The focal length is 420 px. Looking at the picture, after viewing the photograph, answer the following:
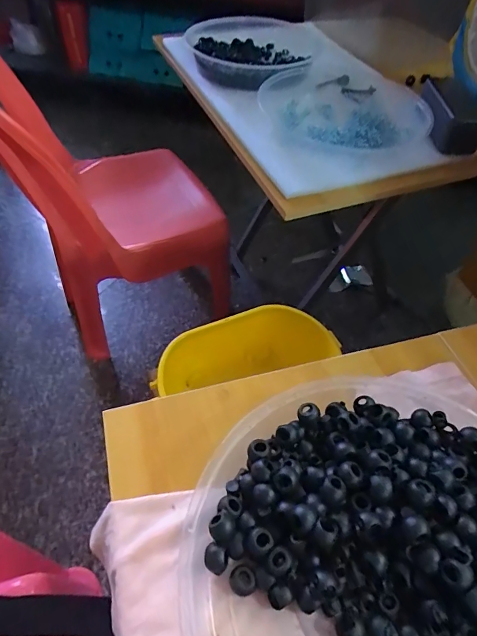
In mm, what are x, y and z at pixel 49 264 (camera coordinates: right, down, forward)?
(-581, -165, 1277)

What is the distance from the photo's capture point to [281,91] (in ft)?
2.009

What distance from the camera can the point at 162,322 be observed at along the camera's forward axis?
1.024 meters

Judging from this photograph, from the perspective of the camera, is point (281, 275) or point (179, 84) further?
point (179, 84)

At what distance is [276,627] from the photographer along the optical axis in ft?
0.768

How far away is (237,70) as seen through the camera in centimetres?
63.8

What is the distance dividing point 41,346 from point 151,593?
841 millimetres

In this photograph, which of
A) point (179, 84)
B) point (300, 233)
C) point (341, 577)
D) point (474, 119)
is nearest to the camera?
point (341, 577)

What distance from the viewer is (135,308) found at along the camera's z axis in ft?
3.460

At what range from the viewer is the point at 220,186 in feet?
4.441

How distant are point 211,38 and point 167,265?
0.403 meters

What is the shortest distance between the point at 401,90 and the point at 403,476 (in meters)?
0.622

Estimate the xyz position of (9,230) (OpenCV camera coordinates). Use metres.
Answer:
(-0.684, -0.260, 1.240)

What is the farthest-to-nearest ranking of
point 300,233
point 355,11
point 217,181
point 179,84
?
point 179,84, point 217,181, point 300,233, point 355,11

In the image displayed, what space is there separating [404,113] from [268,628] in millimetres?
639

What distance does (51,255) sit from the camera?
1264mm

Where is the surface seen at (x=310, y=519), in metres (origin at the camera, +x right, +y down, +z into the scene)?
(0.042, 0.117, 0.241)

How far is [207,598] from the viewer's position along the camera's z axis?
0.239 metres

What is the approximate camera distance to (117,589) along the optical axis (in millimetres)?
245

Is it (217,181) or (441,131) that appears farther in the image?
(217,181)

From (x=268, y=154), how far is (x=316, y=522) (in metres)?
0.533

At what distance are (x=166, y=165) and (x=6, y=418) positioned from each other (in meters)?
0.641

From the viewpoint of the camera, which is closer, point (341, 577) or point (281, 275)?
point (341, 577)
